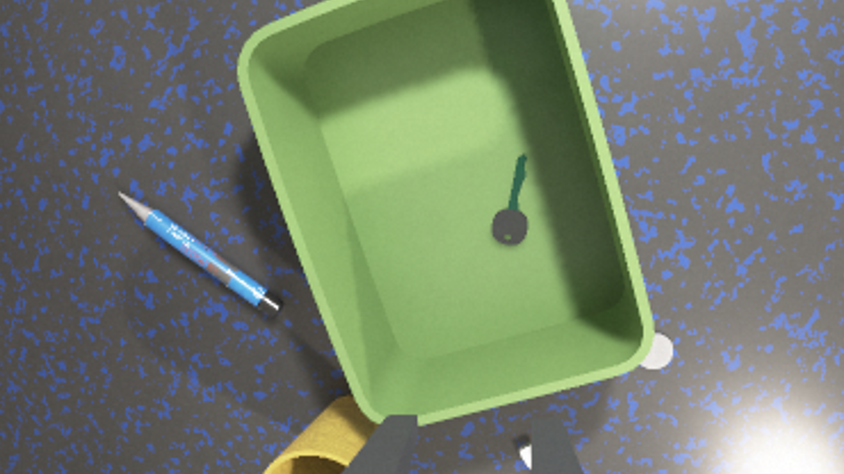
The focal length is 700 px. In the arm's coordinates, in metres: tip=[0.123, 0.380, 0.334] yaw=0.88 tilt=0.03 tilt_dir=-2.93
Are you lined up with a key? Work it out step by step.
Key: pixel (512, 213)
Going straight down, the gripper lands at: (515, 212)
Offset right in the image: about -0.002 m
Offset up in the image: about -0.001 m
Image right, in the arm's axes = (cos(yaw), sin(yaw)) = (cos(0.88), sin(0.88)) = (0.637, 0.771)
Image up, in the arm's axes = (-sin(yaw), cos(yaw)) = (-0.771, 0.637)
Move = offset right * image right + offset up * image up = -0.002 * (0.637, 0.771) + (-0.001) * (-0.771, 0.637) = (-0.001, -0.002) m
Target = tip + move = (0.123, 0.380) + (-0.001, -0.002) = (0.122, 0.378) m
Distance to move = sqrt((-0.001)^2 + (-0.002)^2) = 0.002 m
Lined up (within 0.02 m)? 0.002 < 0.02, so yes
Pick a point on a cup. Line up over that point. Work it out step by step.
Cup: pixel (313, 472)
Going straight down, the gripper lands at: (515, 212)
Offset right in the image: about -0.123 m
Offset up in the image: about -0.159 m
Image right, in the arm's axes = (cos(yaw), sin(yaw)) = (cos(0.88), sin(0.88)) = (0.637, 0.771)
Image up, in the arm's axes = (-sin(yaw), cos(yaw)) = (-0.771, 0.637)
Move = offset right * image right + offset up * image up = -0.123 * (0.637, 0.771) + (-0.159) * (-0.771, 0.637) = (0.044, -0.196) m
Target = tip + move = (0.123, 0.380) + (0.044, -0.196) = (0.167, 0.184) m
Distance to move = sqrt(0.044^2 + (-0.196)^2) = 0.201 m
Lined up before the move (within 0.02 m)? 0.201 >= 0.02, so no
